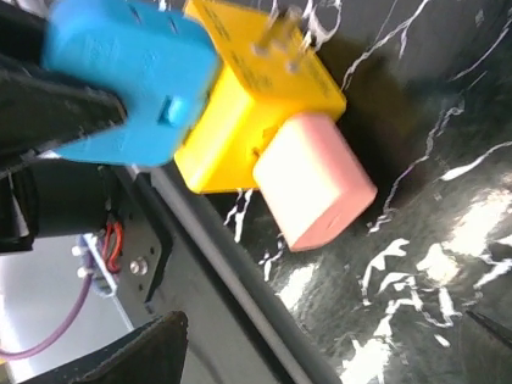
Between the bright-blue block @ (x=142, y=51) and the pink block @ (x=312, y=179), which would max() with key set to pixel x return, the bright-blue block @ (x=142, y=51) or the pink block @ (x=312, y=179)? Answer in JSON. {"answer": "the pink block"}
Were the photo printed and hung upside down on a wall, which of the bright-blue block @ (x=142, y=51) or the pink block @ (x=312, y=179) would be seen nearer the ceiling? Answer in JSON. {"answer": "the pink block"}
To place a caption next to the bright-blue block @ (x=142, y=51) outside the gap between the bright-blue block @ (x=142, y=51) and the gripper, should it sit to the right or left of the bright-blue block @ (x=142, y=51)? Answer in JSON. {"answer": "left"}
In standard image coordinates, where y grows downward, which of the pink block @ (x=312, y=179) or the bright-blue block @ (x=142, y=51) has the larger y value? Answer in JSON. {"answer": "the pink block"}
